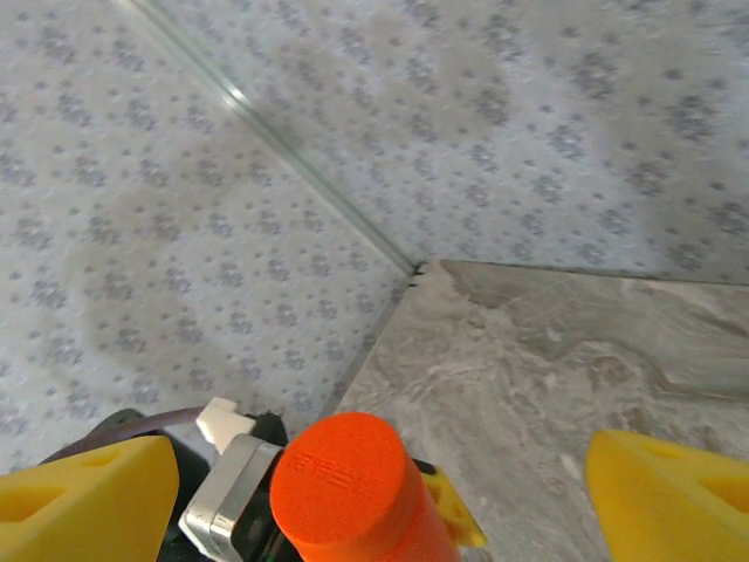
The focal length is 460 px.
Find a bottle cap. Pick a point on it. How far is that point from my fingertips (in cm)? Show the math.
Where the fingertips would meet: at (381, 454), depth: about 9.3 cm
Bottle cap: at (342, 478), depth: about 15.4 cm
Forward = object depth - fingertip depth = 15.4 - 9.3 = 6.1 cm
Right of the fingertips: about -1.3 cm
Down from the fingertips: about 3.1 cm
Distance = sqrt(forward^2 + right^2 + down^2) = sqrt(6.1^2 + (-1.3)^2 + 3.1^2) = 7.0 cm
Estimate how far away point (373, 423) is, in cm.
17.1
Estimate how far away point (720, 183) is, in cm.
41.9
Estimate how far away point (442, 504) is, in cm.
22.2
